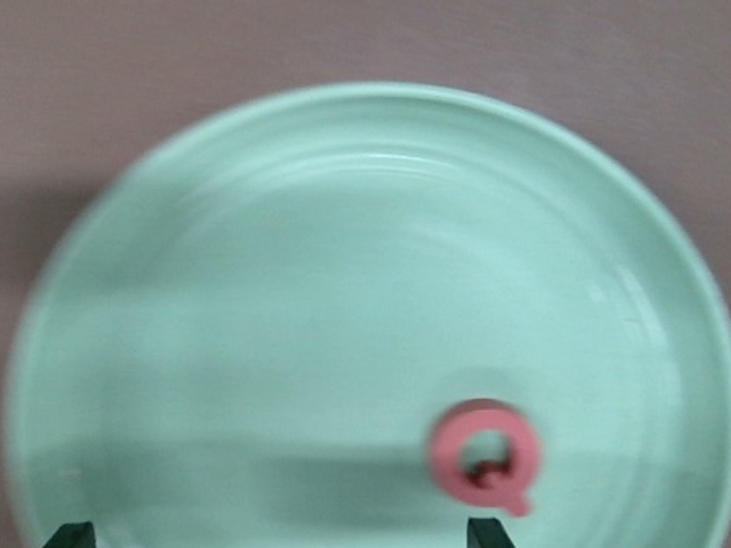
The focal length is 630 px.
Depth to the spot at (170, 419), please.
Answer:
19 cm
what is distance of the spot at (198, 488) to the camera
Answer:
19 cm
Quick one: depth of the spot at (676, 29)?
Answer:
18 cm
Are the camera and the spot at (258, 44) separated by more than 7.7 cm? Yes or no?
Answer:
yes
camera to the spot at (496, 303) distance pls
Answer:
19 cm
